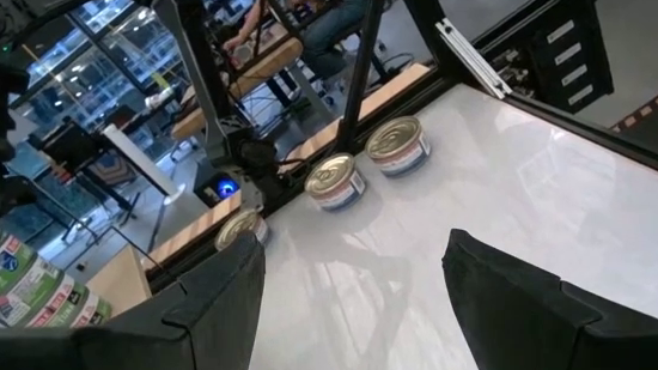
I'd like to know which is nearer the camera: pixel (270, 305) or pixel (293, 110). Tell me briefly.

Pixel (270, 305) sits closer.

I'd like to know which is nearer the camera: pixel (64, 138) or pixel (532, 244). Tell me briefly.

Pixel (532, 244) sits closer.

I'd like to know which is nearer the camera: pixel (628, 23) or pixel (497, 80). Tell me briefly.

Pixel (497, 80) sits closer.

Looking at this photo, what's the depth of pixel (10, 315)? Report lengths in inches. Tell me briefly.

12.9 inches from the camera.

